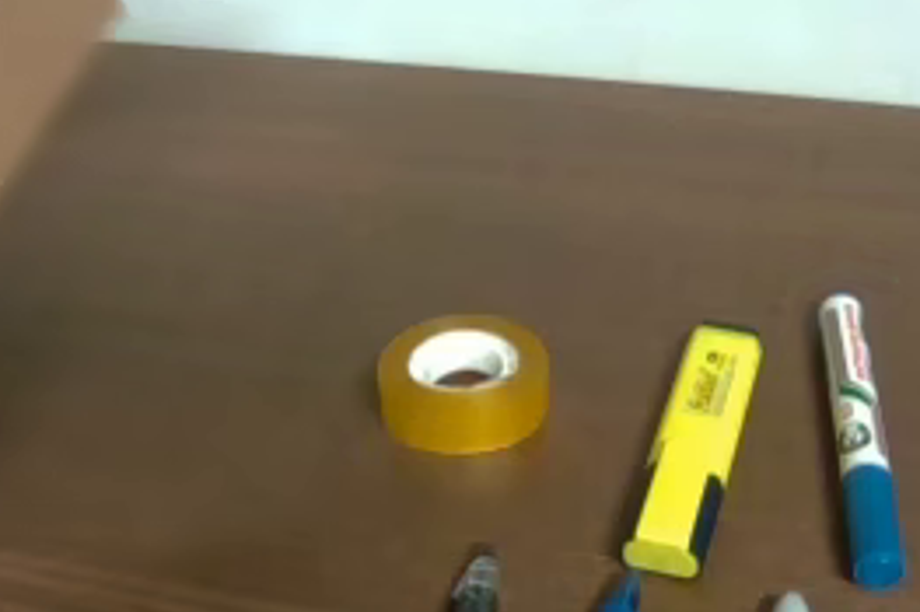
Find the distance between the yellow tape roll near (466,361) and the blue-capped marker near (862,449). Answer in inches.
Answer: 5.2 inches
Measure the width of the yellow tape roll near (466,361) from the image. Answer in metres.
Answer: 0.054 metres
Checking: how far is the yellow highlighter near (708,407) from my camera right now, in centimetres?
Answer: 36.7 centimetres
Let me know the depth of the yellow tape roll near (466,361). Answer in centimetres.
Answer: 38.5 centimetres
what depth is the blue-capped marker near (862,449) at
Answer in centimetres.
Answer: 34.9 centimetres
